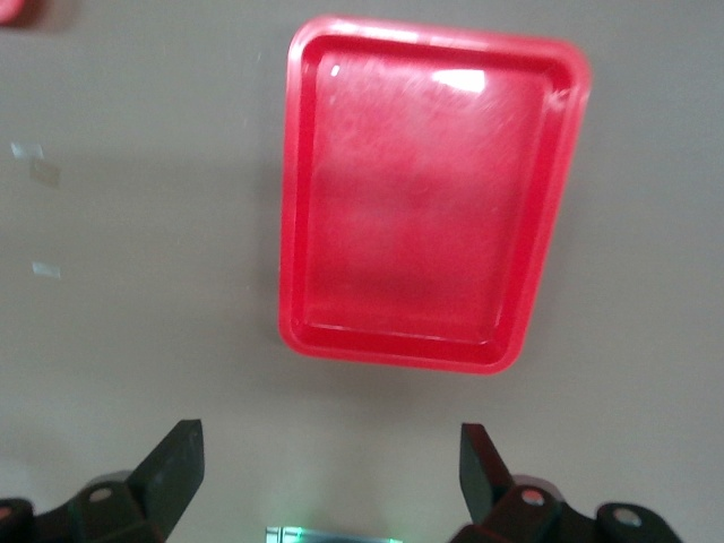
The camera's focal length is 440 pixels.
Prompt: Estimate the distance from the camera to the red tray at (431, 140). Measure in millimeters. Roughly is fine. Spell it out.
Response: four hundred twenty-eight millimetres

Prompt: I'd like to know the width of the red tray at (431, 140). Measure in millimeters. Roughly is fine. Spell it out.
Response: two hundred sixty-three millimetres

